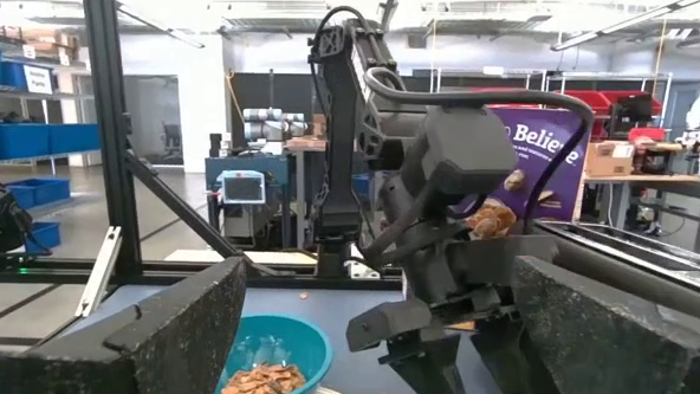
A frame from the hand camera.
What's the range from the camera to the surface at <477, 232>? Approximately 0.498 m
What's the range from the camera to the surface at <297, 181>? Approximately 2.888 m
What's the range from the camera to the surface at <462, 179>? Approximately 0.241 m
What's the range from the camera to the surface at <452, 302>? Approximately 0.281 m
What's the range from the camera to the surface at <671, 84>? Approximately 4.434 m
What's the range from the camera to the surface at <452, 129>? Approximately 0.255 m
